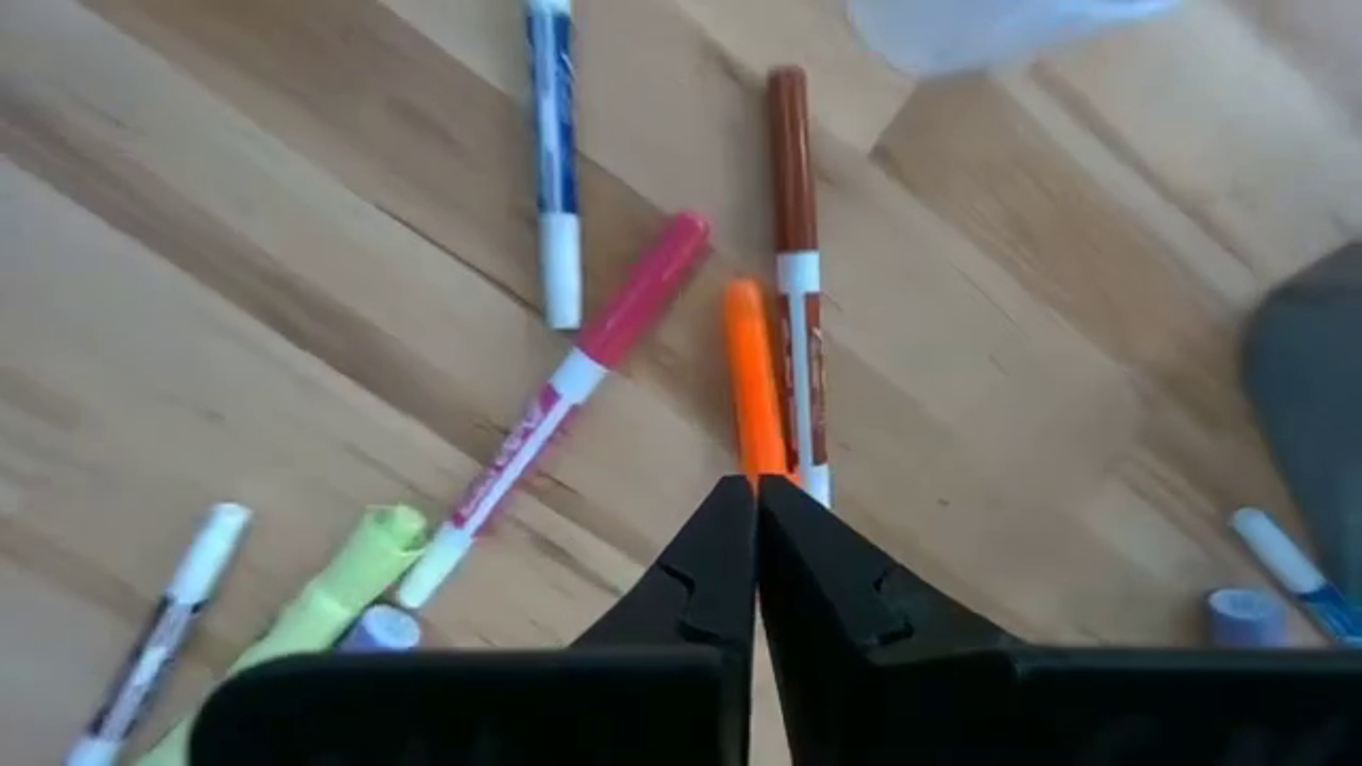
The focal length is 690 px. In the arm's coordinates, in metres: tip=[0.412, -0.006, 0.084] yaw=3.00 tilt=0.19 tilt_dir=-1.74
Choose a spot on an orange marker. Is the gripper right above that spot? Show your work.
Orange marker: pixel (748, 381)
Where the gripper would land: (727, 399)
Gap right in the picture ≈ 0.005 m
Gap up in the picture ≈ 0.006 m
Picture right, in the arm's axes = (cos(yaw), sin(yaw)) = (cos(3.00), sin(3.00)) = (-0.990, 0.141)
Picture up, in the arm's axes = (-sin(yaw), cos(yaw)) = (-0.141, -0.990)
Move = gap right × picture right + gap up × picture up = 0.005 × (-0.990, 0.141) + 0.006 × (-0.141, -0.990) = (-0.006, -0.005) m
Target = tip + move = (0.412, -0.006) + (-0.006, -0.005) = (0.406, -0.011) m
Length of the move = √((-0.006)² + (-0.005)²) = 0.008 m
Lined up (within 0.02 m)? 0.008 < 0.02, so yes
